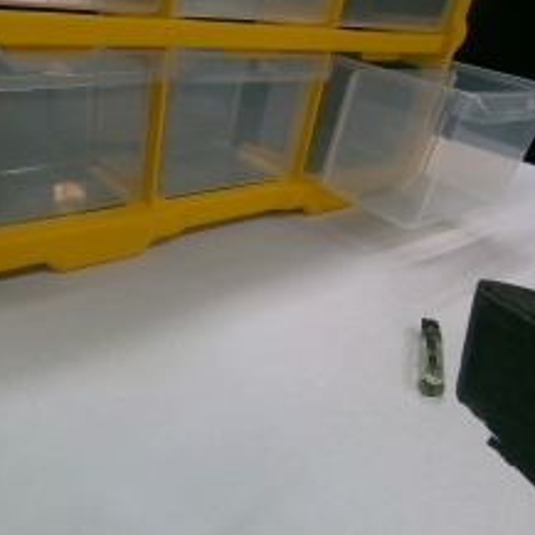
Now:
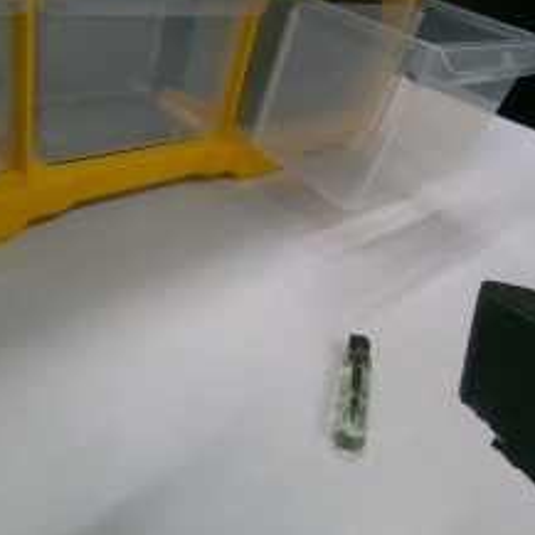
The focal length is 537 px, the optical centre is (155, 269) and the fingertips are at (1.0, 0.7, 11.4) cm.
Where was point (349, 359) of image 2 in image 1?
[422, 336]
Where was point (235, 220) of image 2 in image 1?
[311, 244]
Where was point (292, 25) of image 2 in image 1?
[352, 87]
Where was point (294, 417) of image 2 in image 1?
[382, 376]
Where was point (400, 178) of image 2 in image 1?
[449, 207]
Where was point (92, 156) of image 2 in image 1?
[195, 193]
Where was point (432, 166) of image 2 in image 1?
[475, 197]
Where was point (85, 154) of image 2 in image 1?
[190, 190]
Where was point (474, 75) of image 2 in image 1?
[505, 115]
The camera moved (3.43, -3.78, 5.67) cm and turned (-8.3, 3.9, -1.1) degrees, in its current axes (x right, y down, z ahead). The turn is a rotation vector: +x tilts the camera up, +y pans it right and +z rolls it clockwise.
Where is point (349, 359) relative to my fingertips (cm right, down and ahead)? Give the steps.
In image 1: (422, 336)
Lens distortion: small
Without the rotation = (422, 336) rotated by (8.3, -3.9, 1.1) degrees = (375, 262)
Parallax in y = 262 - 359 = -97 px
Pixels from centre = 262 - 269 = -7 px
Depth = (focal length * move down - pixels from centre * move ahead) / parallax = (537 * (-3.78) - (-7) * 5.67) / (-97) = (-2029.86 - (-39.69)) / (-97) = -1990.17 / (-97) = 20.5 cm
Right of the camera = (x - centre x) * depth / focal length = (349 - 155) * 20.5 / 537 = 7.4 cm
Down from the camera = (y - centre y) * depth / focal length = (359 - 269) * 20.5 / 537 = 3.4 cm
Offset = (right, down, depth) - fingertips = (7.4, 3.4, 20.5) - (1.0, 0.7, 11.4) = (6.4, 2.7, 9.1) cm
Would closing now pinch that exact spot? no
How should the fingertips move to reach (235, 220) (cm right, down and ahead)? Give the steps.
In image 1: (311, 244)
Lens distortion: small
Without the rotation = (311, 244) rotated by (8.3, -3.9, 1.1) degrees = (275, 169)
Parallax in y = 169 - 220 = -51 px
Pixels from centre = 169 - 269 = -100 px
Depth = (focal length * move down - pixels from centre * move ahead) / parallax = (537 * (-3.78) - (-100) * 5.67) / (-51) = (-2029.86 - (-567)) / (-51) = -1462.86 / (-51) = 28.7 cm
Right of the camera = (x - centre x) * depth / focal length = (235 - 155) * 28.7 / 537 = 4.3 cm
Down from the camera = (y - centre y) * depth / focal length = (220 - 269) * 28.7 / 537 = -2.6 cm
Offset = (right, down, depth) - fingertips = (4.3, -2.6, 28.7) - (1.0, 0.7, 11.4) = (3.3, -3.3, 17.3) cm
Would closing now pinch that exact spot? no
